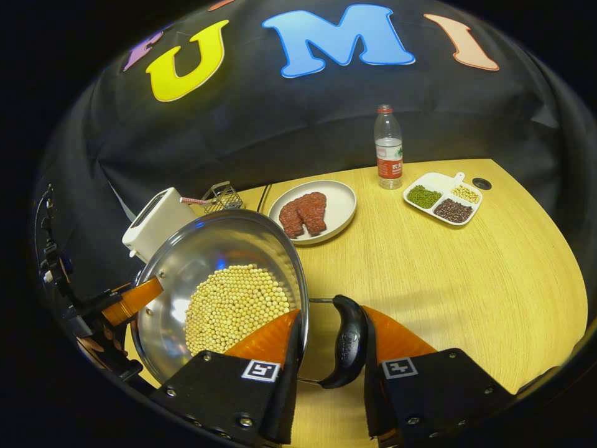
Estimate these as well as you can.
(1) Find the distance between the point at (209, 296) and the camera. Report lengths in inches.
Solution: I'd say 9.4 in.
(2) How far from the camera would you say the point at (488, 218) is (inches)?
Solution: I'd say 10.6 in.
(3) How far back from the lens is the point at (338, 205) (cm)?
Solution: About 44.9 cm.
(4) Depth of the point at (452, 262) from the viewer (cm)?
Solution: The camera is 25.1 cm from the point at (452, 262).
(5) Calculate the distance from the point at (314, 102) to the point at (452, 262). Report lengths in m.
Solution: Around 0.504 m.
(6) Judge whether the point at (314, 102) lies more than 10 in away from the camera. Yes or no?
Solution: yes
